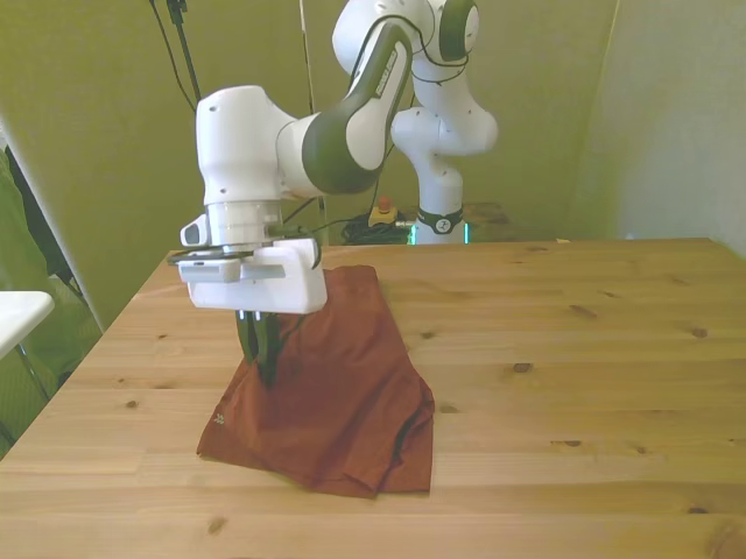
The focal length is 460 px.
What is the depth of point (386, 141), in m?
0.536
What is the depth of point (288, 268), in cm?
49.2
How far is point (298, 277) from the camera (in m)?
0.486
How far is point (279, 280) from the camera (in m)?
0.502
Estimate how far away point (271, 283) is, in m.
0.509
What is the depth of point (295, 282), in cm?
49.0
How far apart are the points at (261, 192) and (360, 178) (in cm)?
11.1
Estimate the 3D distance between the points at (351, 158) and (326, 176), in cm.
3.3
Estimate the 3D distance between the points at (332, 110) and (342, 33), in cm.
19.5
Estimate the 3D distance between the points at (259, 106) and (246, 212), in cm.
11.8
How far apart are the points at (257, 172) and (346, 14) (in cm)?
28.7
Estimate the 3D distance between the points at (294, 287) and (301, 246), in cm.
4.5
